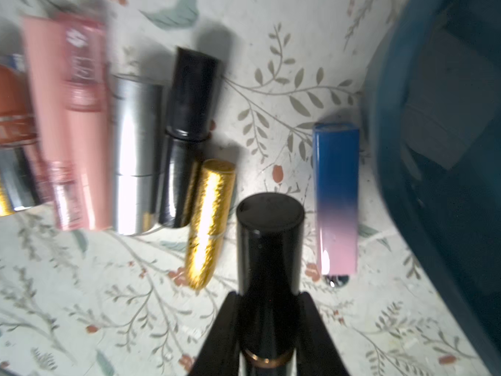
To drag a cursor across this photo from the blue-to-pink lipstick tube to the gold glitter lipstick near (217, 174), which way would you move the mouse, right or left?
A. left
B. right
A
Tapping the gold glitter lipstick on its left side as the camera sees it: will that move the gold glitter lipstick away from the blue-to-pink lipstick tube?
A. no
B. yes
A
